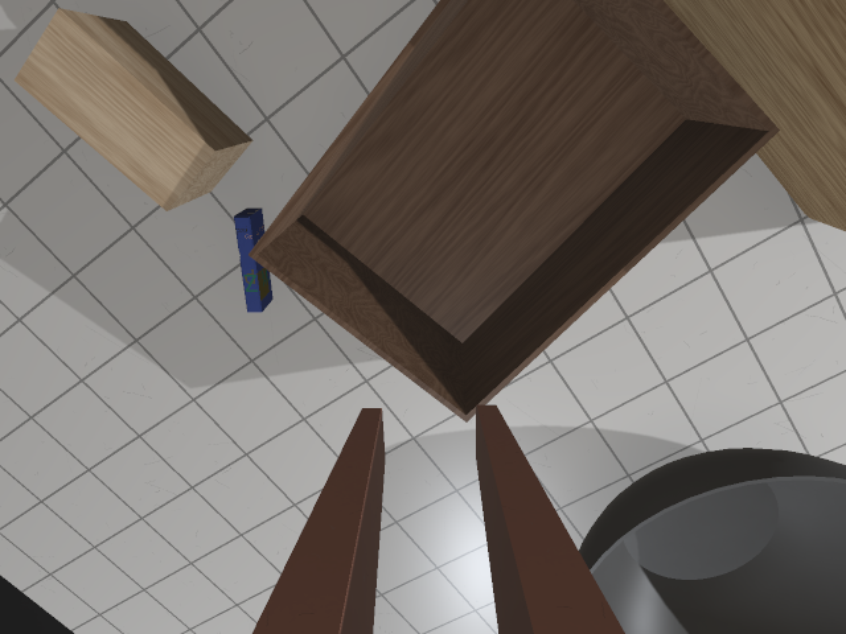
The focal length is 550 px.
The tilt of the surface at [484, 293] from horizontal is 0°.
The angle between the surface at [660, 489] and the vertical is 15°.
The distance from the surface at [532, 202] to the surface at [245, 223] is 17 cm.
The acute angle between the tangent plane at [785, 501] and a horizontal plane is 40°.
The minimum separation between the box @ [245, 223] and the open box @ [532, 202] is 2 cm.
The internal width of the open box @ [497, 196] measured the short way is 13 cm.
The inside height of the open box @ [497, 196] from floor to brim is 9 cm.
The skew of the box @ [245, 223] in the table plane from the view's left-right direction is 90°.
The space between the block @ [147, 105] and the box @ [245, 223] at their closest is 2 cm.
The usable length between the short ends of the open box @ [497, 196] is 19 cm.
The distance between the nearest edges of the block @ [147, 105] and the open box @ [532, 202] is 5 cm.
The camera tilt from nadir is 23°.
